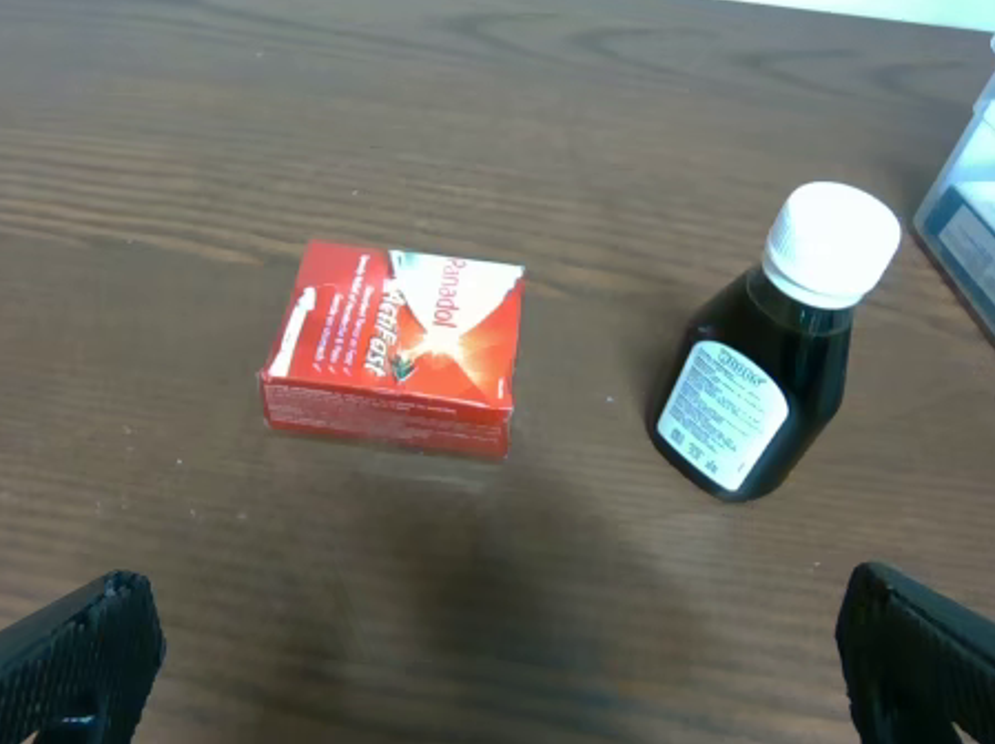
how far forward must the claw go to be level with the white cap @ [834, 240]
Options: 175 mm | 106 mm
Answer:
106 mm
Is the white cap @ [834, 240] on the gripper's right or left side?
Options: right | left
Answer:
right
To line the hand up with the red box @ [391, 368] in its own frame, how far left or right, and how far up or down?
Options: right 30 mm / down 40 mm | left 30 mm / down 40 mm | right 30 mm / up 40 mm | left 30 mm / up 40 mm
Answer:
left 30 mm / down 40 mm
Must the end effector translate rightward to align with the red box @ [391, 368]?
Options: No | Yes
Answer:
No
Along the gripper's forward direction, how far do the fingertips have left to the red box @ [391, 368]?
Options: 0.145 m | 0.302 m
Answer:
0.145 m
